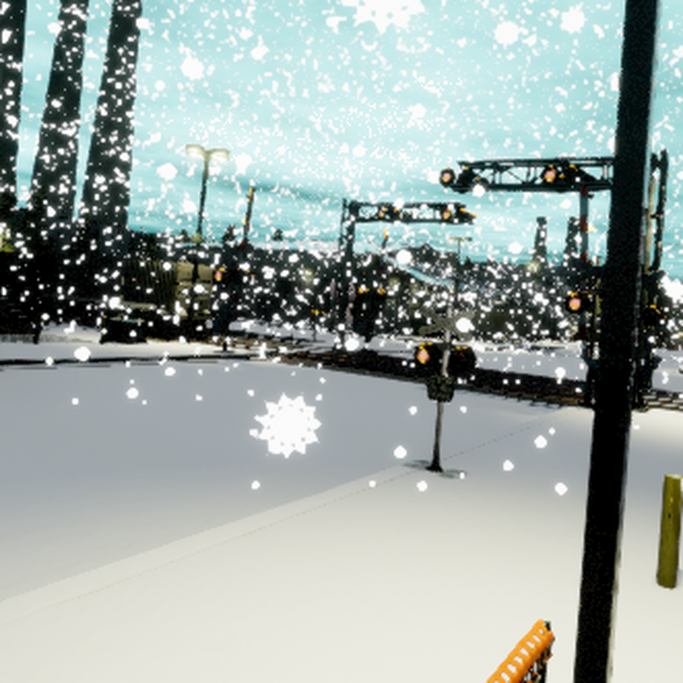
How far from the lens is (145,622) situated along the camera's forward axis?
19.0 feet

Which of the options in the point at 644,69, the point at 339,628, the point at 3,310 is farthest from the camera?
the point at 3,310

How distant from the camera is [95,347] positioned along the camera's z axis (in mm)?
28302

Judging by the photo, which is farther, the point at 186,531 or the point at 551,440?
the point at 551,440

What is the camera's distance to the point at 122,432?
1405 centimetres

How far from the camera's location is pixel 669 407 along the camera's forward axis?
22.8 meters

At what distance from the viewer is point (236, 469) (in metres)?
11.8

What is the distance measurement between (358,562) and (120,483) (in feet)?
15.5

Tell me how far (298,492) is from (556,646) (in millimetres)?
5551

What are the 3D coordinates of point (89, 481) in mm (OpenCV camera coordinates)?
(-3684, 2027, 10494)

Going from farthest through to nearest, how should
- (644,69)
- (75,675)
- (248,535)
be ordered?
(248,535) > (75,675) > (644,69)

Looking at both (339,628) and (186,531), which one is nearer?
(339,628)

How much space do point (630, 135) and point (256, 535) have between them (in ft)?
19.9

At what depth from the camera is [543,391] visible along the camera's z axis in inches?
992

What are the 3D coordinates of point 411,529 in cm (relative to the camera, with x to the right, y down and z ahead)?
(92, 230, 844)

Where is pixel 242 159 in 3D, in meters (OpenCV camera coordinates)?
(-1.02, -1.94, 6.96)

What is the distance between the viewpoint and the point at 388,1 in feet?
4.43

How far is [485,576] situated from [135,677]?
362 cm

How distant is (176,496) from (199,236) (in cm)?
2553

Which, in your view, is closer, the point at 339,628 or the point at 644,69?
the point at 644,69

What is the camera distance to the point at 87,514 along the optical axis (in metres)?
9.04

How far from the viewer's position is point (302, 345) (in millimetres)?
39491

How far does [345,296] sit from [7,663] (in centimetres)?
3509
